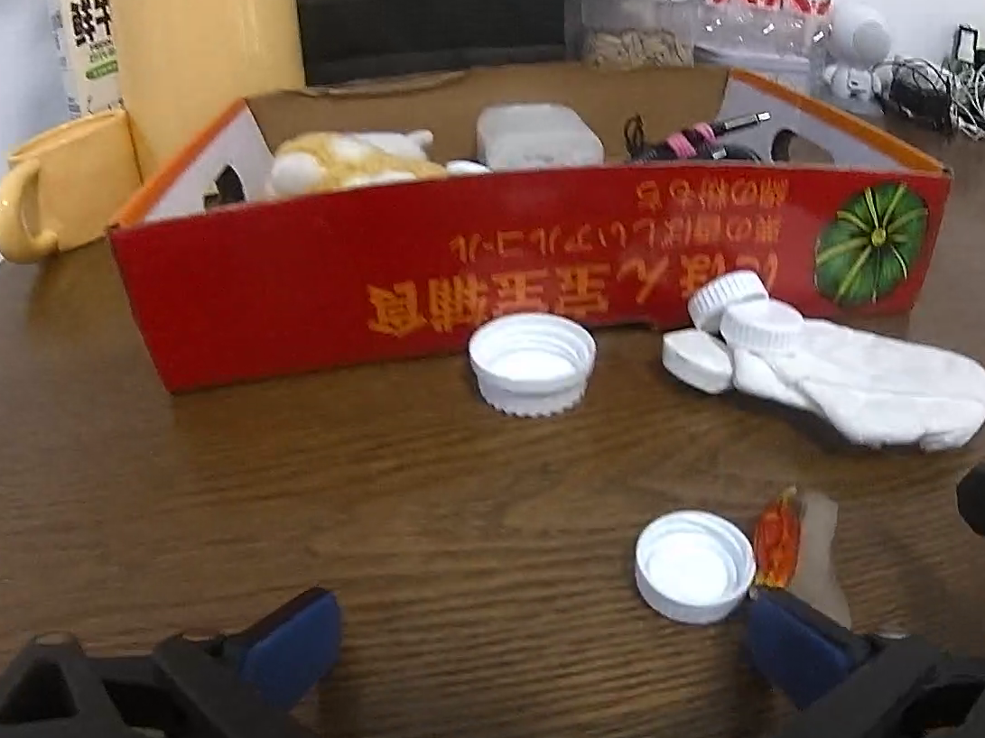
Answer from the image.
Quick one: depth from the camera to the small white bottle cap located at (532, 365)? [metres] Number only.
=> 0.217
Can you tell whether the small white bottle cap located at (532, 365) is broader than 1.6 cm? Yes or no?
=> yes
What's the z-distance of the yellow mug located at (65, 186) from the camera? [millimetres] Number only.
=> 338
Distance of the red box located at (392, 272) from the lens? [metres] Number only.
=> 0.216
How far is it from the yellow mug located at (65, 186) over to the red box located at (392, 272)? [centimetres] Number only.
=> 30.9
